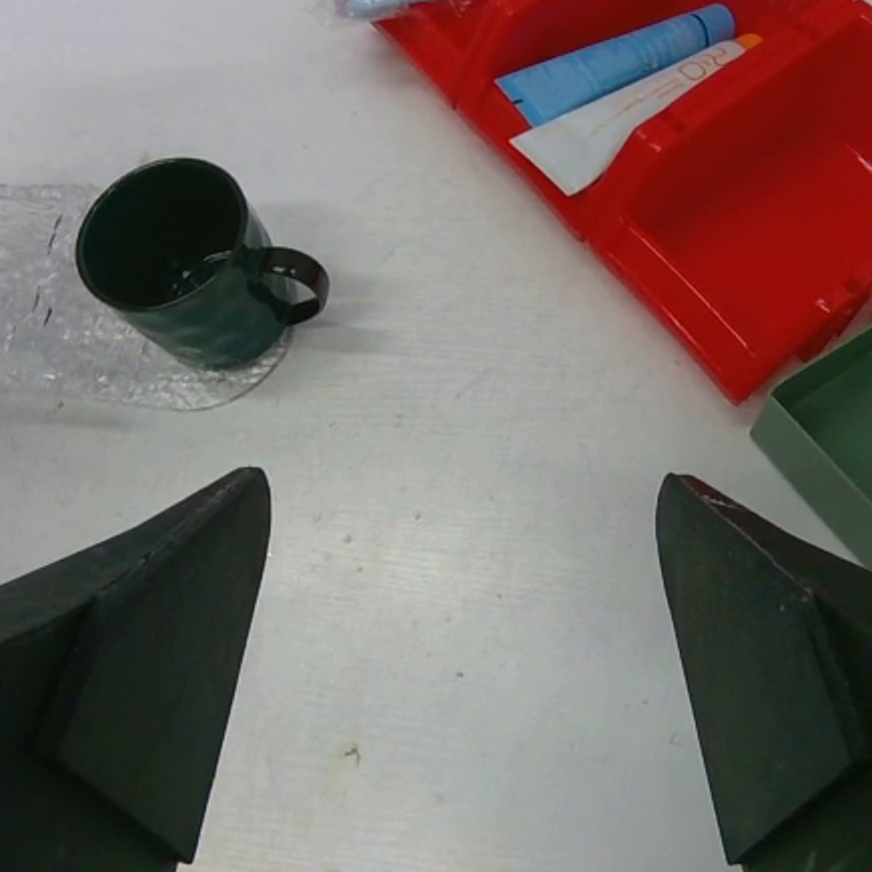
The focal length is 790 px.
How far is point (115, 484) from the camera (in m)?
0.434
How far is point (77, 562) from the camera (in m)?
0.096
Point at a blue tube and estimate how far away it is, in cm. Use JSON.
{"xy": [552, 89], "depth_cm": 44.1}
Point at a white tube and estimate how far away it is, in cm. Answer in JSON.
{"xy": [570, 149], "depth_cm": 41.7}
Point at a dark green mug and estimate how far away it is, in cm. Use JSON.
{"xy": [179, 255], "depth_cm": 45.0}
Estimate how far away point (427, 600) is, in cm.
39.0
